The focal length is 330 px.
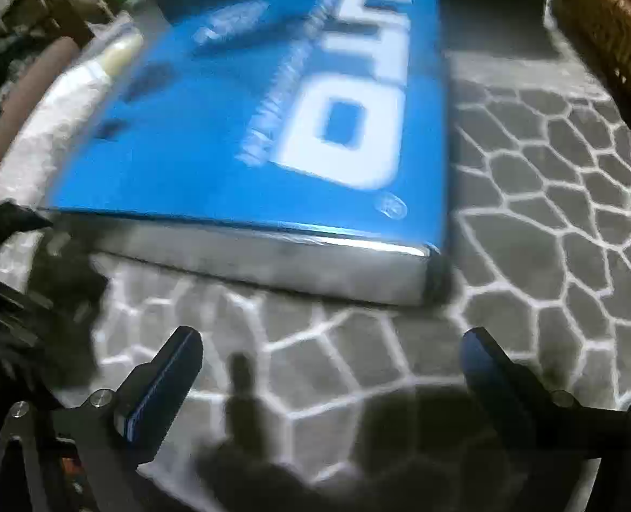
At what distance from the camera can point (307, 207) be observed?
88mm

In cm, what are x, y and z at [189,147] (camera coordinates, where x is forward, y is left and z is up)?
(11.3, 4.7, 4.0)

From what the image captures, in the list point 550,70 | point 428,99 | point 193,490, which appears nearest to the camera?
point 428,99

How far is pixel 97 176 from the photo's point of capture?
129mm

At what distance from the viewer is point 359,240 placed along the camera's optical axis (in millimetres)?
82

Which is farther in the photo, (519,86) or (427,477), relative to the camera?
(519,86)

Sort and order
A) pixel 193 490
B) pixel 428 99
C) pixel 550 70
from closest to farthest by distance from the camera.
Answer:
pixel 428 99, pixel 193 490, pixel 550 70

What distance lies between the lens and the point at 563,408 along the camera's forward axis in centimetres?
5.5

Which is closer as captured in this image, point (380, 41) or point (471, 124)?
point (380, 41)

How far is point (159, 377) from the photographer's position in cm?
7.8

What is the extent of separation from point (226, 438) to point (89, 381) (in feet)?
0.335

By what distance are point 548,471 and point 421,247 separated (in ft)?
0.203

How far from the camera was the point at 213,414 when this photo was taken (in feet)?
0.423

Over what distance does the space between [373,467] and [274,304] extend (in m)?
0.079

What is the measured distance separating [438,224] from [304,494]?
11.1cm

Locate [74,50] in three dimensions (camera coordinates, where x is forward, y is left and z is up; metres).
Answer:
(0.764, 0.869, 0.696)

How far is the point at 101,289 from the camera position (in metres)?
0.177

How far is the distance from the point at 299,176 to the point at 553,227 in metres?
0.112

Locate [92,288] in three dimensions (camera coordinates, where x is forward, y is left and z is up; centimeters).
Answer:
(17.9, 14.4, -2.3)

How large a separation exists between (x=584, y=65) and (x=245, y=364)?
278 mm

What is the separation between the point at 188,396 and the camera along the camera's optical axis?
135mm

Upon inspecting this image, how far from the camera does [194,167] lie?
0.107m

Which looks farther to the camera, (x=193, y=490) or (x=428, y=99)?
(x=193, y=490)
